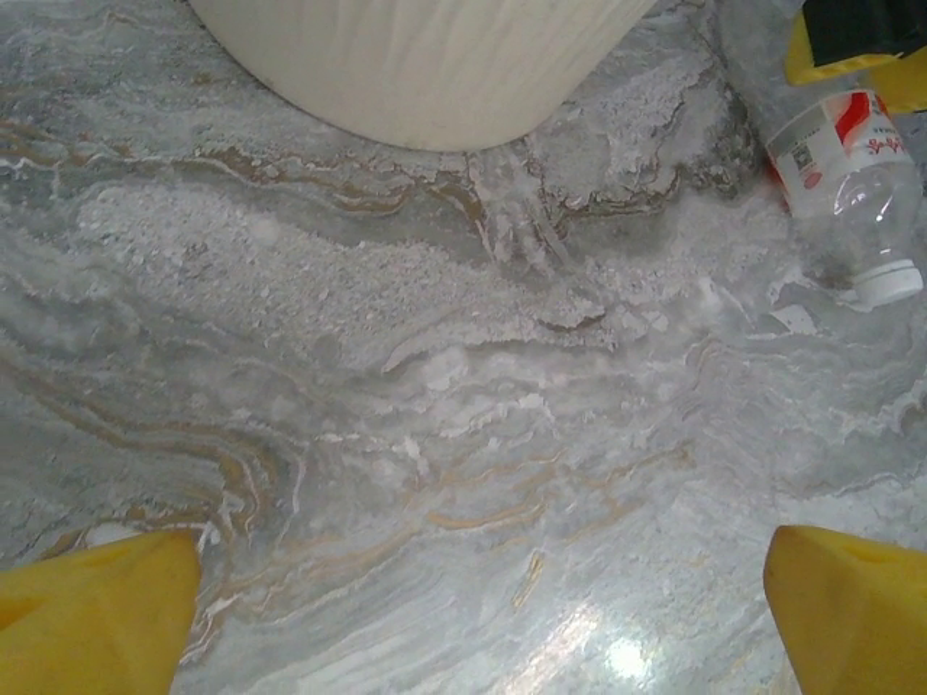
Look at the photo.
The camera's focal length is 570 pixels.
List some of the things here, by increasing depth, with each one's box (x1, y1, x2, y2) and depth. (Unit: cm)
- white ribbed bin: [191, 0, 655, 151], 21.9 cm
- clear plastic bottle: [718, 0, 924, 307], 33.1 cm

